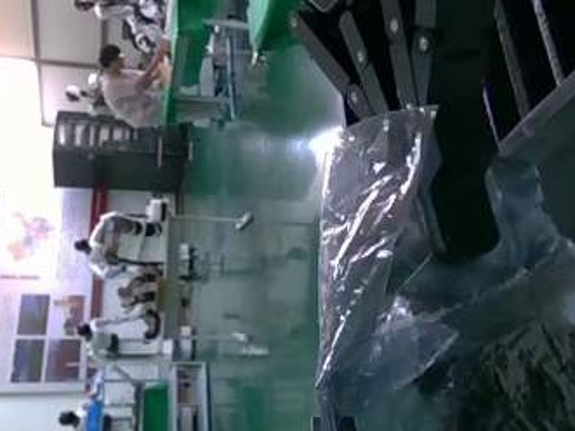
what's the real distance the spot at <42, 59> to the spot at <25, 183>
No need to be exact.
~148 centimeters
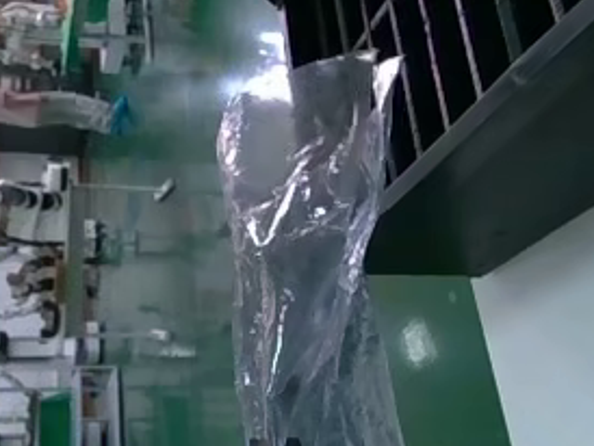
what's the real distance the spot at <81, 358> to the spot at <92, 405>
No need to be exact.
~39 centimeters
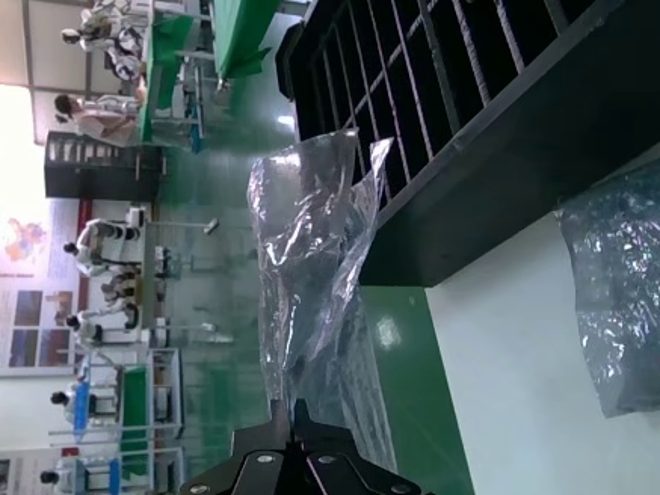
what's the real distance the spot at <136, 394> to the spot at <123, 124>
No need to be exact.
~288 centimeters
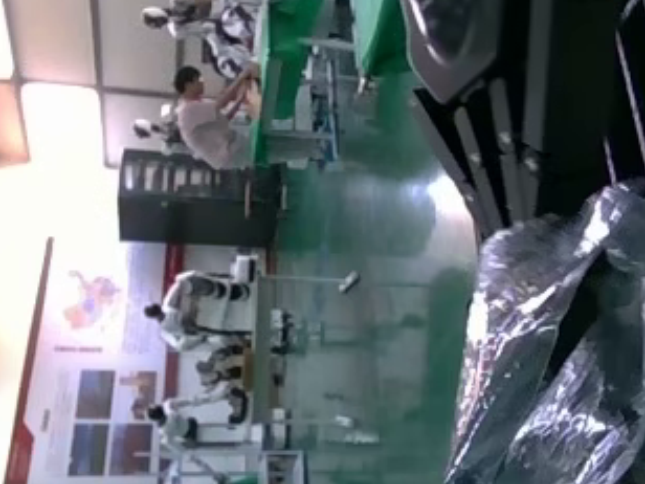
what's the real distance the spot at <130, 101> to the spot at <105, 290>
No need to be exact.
~189 centimeters
